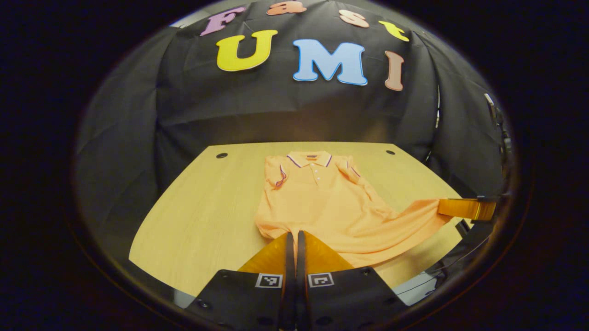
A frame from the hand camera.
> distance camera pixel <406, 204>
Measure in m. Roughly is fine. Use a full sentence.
The range from the camera to pixel <406, 204> is 0.35 meters.
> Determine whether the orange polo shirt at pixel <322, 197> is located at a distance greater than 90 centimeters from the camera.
Nope
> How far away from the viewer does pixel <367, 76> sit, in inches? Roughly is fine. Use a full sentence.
Relative to the camera, pixel <367, 76> sits at a depth of 24 inches.
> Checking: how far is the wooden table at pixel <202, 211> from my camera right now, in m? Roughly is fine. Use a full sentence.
The range from the camera to the wooden table at pixel <202, 211> is 0.35 meters.
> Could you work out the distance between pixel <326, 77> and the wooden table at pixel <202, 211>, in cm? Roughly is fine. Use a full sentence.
Pixel <326, 77> and the wooden table at pixel <202, 211> sit about 86 centimeters from each other.
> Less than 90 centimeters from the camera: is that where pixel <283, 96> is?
Yep
